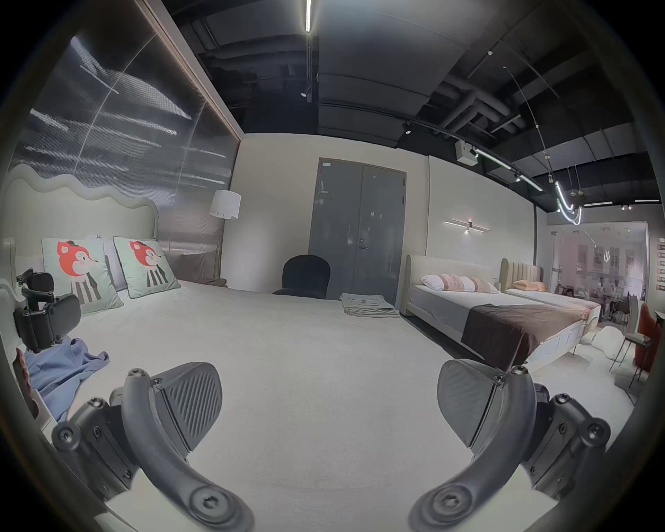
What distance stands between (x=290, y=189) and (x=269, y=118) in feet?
4.804

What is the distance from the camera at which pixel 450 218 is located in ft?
9.685

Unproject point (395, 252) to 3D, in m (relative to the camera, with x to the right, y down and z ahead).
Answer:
(0.969, -0.224, 2.952)

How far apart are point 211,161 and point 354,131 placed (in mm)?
2118

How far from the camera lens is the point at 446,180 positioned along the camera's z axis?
9.557ft

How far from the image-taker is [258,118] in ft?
8.568

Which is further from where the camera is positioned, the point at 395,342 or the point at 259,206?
the point at 259,206

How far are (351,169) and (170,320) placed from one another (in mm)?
2961

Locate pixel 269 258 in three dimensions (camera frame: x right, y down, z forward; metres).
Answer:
(-0.912, -0.119, 2.757)

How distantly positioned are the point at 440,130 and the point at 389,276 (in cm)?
236.7

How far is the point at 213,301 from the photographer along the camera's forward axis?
92.9 cm

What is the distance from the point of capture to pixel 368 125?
2368 mm

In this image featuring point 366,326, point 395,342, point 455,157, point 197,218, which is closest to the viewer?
point 395,342

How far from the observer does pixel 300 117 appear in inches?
104.46

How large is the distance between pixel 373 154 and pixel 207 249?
9.388 feet

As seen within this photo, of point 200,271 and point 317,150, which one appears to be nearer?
point 200,271

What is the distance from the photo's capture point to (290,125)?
266.1cm

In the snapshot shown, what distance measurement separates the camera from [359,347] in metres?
0.639

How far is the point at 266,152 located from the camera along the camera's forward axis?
2670 millimetres

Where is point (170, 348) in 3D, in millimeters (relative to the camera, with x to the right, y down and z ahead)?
(-469, 236, 411)

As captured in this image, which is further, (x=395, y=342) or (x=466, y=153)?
(x=466, y=153)

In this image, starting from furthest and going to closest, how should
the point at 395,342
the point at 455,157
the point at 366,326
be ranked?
the point at 455,157
the point at 366,326
the point at 395,342

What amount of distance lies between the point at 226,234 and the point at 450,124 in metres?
4.285
